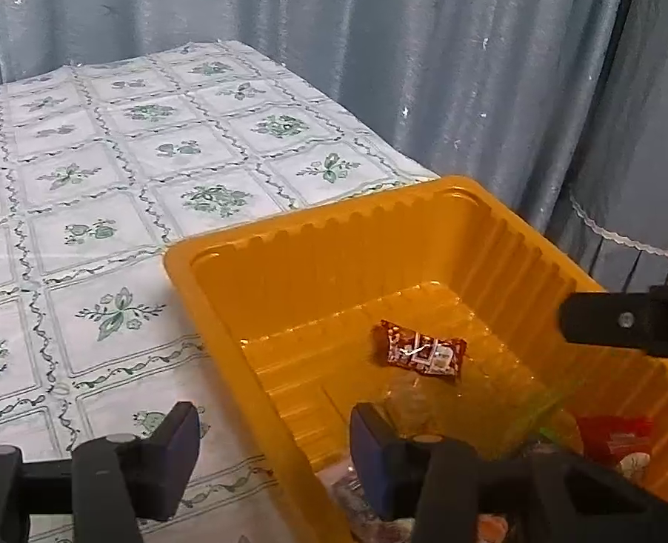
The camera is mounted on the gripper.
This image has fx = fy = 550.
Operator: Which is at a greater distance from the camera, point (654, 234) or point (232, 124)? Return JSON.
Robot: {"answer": "point (654, 234)"}
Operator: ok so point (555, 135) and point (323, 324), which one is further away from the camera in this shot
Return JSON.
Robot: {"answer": "point (555, 135)"}
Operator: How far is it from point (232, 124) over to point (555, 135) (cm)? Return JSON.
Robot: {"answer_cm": 102.7}
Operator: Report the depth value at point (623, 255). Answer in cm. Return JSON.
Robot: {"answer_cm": 124.4}
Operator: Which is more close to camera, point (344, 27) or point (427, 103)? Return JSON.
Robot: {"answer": "point (344, 27)"}
